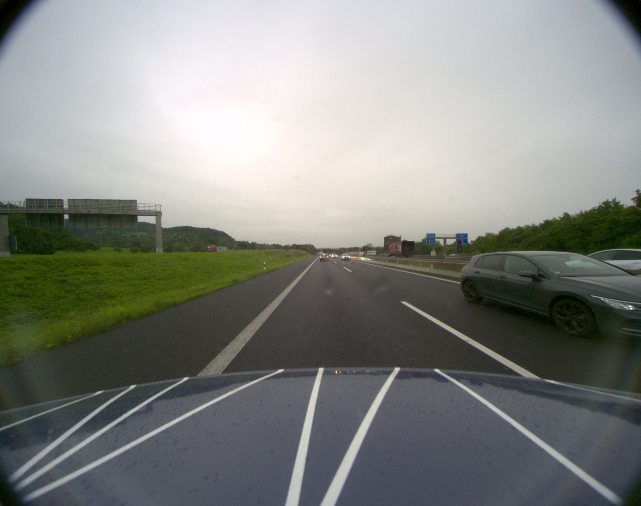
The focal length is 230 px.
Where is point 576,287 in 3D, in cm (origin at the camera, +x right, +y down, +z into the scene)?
(498, 62, 440)

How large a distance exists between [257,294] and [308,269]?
14053mm

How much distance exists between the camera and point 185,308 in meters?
7.39

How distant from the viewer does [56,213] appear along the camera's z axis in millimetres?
30327

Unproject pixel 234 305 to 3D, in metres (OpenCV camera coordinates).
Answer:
(-2.99, 1.70, 7.68)

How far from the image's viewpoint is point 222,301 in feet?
27.9

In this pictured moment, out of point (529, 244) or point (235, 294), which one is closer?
point (235, 294)

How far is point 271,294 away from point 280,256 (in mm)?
48195

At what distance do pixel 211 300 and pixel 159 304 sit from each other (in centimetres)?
174

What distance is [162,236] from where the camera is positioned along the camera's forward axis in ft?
106

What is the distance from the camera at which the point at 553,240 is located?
173 feet

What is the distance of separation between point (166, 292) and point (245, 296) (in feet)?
17.4

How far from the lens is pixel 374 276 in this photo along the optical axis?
15.4 meters

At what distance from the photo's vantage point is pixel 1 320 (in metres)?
6.07

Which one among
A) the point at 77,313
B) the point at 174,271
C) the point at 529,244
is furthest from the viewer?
the point at 529,244

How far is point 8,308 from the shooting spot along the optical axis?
21.6 ft

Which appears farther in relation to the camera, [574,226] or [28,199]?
[574,226]

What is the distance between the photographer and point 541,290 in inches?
178

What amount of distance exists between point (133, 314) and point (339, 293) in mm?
6687

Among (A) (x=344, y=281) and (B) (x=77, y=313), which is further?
(A) (x=344, y=281)

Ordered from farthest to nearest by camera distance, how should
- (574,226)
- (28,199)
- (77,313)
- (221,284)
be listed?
1. (574,226)
2. (28,199)
3. (221,284)
4. (77,313)

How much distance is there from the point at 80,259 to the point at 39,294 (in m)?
8.09

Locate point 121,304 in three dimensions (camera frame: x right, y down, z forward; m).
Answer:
(-7.83, 1.91, 8.78)
